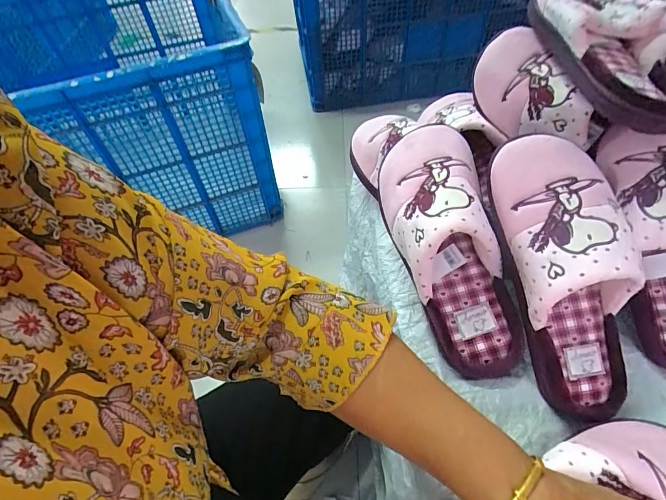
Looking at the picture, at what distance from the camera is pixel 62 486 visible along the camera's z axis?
157 mm

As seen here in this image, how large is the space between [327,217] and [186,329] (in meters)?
1.082

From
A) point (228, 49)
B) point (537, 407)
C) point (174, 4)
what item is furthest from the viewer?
point (174, 4)

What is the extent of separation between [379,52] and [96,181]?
1438 millimetres

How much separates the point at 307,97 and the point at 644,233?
4.313ft

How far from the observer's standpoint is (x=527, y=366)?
0.351m

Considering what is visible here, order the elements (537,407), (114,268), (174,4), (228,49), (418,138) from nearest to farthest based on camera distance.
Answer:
(114,268) < (537,407) < (418,138) < (228,49) < (174,4)

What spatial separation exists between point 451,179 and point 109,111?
0.729m

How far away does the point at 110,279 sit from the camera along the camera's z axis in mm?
202

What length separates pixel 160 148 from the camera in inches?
33.74

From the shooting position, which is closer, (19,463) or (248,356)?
(19,463)

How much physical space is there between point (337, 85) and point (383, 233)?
3.611 feet

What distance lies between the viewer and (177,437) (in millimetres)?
240

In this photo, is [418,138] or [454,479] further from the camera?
[418,138]

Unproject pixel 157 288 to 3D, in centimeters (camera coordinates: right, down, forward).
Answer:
(-10.1, 2.2, 22.0)

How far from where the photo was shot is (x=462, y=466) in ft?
0.738

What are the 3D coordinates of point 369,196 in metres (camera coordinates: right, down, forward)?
(0.047, -0.070, 0.500)

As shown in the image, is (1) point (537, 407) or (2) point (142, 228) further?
(1) point (537, 407)

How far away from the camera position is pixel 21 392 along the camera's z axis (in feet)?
0.525

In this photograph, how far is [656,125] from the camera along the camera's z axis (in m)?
0.300

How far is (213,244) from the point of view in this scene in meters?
0.264

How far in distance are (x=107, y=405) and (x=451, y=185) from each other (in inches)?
11.54

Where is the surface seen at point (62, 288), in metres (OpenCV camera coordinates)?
(-0.127, 0.018, 0.179)
